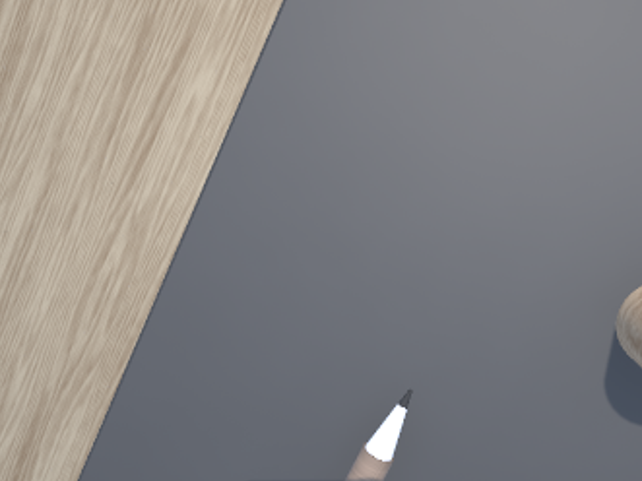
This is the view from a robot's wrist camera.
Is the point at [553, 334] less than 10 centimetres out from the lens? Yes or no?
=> no
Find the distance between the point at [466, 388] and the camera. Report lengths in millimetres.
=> 268 millimetres
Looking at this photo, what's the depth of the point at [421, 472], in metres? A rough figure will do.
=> 0.27 metres
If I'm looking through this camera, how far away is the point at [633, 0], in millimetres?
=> 246 millimetres
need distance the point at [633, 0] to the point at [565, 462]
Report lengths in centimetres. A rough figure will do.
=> 18 centimetres
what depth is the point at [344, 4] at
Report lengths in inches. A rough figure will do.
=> 11 inches
